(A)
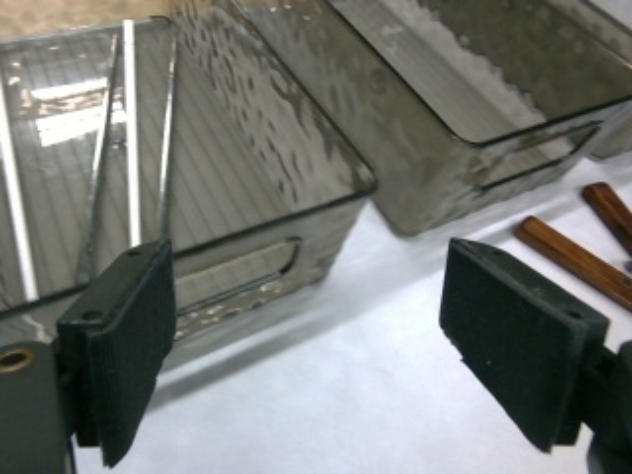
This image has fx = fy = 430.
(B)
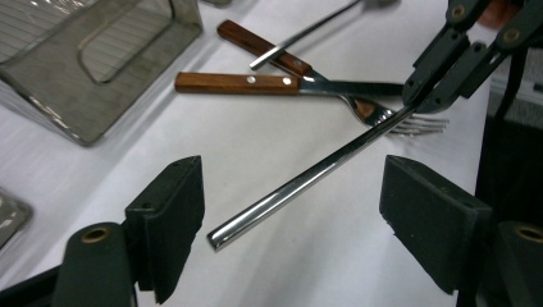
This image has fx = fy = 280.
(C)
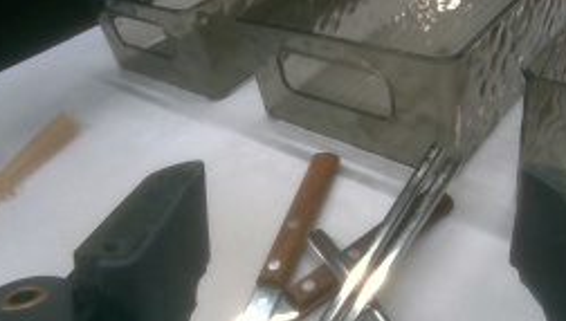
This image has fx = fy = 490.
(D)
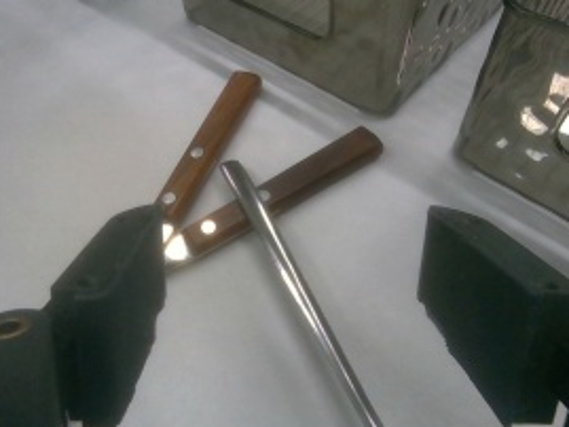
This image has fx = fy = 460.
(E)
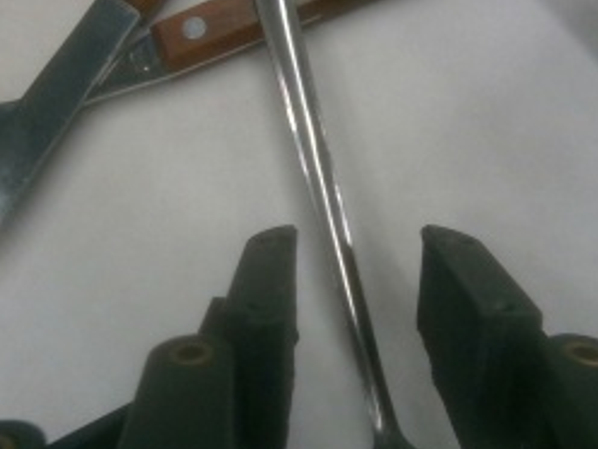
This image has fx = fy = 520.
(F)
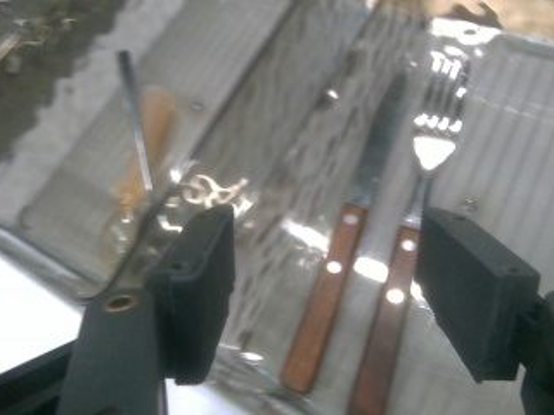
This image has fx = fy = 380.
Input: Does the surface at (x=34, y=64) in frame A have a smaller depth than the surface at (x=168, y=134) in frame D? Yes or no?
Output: no
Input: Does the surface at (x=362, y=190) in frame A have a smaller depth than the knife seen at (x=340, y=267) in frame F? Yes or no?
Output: yes
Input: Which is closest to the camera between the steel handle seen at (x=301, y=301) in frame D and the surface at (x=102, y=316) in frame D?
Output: the surface at (x=102, y=316) in frame D
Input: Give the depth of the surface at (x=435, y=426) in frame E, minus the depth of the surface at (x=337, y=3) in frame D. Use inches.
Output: -2.9 inches
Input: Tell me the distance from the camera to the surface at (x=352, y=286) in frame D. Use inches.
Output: 7.2 inches
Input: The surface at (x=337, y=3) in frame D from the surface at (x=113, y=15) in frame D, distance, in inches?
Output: 6.7 inches
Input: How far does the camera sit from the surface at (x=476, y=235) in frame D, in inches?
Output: 3.5 inches
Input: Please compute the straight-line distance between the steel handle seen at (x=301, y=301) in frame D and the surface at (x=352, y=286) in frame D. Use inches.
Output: 0.8 inches
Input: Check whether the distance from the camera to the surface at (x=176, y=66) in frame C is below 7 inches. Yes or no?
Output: no
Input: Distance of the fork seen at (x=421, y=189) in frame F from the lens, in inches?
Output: 8.3 inches
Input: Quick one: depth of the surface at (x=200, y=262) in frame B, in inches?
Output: 6.1 inches
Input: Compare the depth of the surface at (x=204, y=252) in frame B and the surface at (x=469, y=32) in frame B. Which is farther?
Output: the surface at (x=469, y=32) in frame B
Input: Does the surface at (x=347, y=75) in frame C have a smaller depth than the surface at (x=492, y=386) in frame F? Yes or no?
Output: no
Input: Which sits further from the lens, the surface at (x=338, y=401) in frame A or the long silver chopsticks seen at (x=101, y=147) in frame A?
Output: the long silver chopsticks seen at (x=101, y=147) in frame A
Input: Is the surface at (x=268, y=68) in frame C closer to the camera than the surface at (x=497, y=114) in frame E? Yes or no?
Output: no
